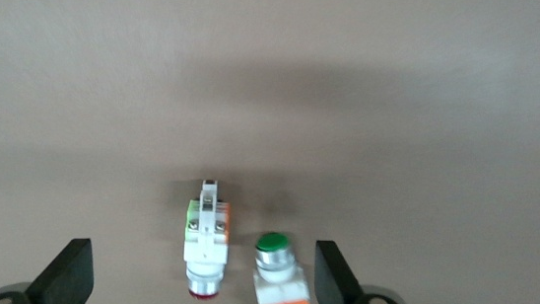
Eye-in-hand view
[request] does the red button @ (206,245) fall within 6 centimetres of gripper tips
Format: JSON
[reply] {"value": false}
